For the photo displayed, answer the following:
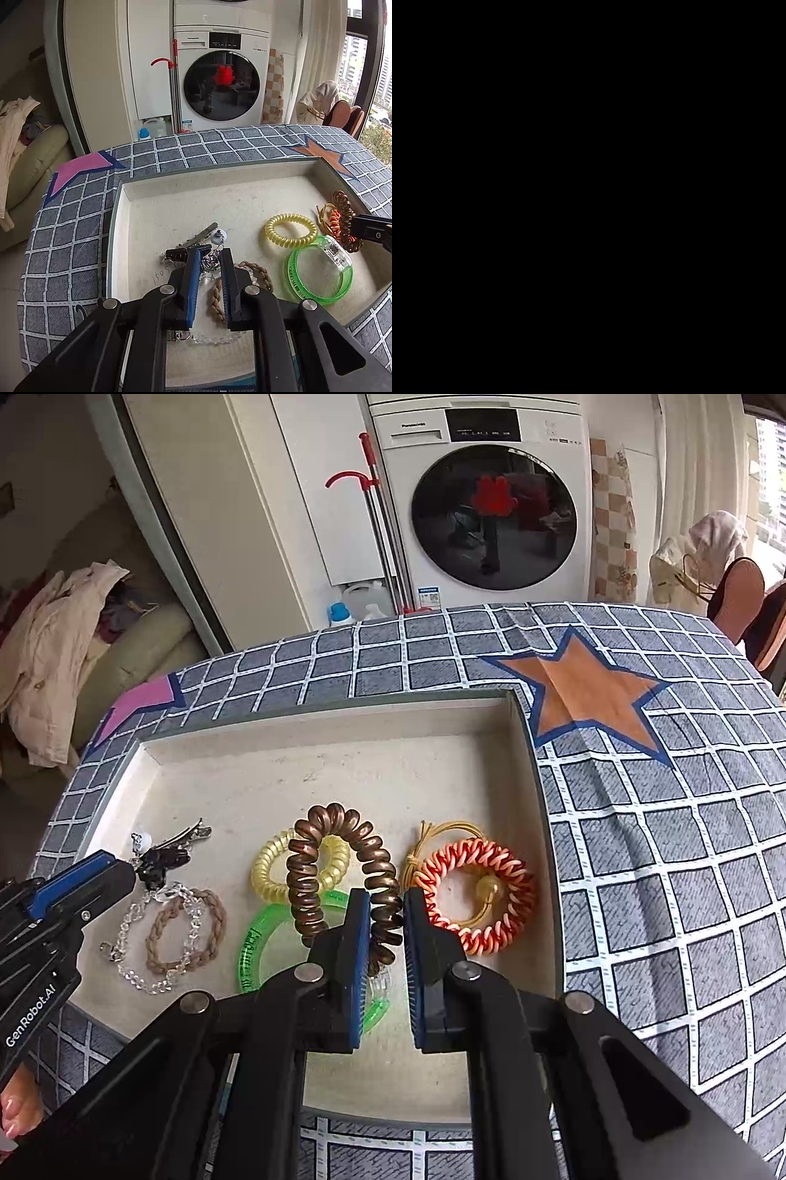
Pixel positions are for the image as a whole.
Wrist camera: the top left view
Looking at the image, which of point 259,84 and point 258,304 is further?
point 259,84

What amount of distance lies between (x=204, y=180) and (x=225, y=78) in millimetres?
1050

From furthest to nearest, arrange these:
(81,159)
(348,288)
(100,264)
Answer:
(81,159), (100,264), (348,288)

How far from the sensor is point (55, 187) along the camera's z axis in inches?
10.70

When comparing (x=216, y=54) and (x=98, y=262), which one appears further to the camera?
(x=216, y=54)

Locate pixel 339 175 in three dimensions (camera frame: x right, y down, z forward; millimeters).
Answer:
(202, -33, 207)

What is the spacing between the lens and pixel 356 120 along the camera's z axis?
63.9 centimetres

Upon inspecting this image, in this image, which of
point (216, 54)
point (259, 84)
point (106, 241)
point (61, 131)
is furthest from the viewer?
point (259, 84)

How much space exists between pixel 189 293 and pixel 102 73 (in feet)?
3.038

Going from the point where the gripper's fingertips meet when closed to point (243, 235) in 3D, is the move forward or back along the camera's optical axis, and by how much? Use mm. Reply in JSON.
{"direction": "forward", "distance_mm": 60}

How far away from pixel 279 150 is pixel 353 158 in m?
0.205

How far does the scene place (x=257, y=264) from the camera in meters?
0.155

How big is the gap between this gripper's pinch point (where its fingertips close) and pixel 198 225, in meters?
0.073

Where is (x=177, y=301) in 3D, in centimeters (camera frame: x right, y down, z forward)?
(-0.9, 4.8, 7.5)

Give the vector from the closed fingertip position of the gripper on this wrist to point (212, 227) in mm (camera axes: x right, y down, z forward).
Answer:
(8, -10, 60)

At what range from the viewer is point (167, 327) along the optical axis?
64 millimetres

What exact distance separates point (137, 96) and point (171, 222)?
1.120m

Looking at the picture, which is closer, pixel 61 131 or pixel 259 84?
pixel 61 131

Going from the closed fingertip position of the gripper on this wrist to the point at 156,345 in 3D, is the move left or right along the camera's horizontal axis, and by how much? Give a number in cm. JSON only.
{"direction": "left", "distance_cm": 2.5}

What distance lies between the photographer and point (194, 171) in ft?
0.734

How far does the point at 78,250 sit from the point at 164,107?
3.744ft

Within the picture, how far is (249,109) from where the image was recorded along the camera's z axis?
3.813 feet

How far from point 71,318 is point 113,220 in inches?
4.65

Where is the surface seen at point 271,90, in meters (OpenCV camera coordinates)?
(0.529, -0.782, 1.115)

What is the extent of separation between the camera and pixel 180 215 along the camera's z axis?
212mm

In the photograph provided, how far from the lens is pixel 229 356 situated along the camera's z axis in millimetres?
105

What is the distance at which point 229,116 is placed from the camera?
3.867ft
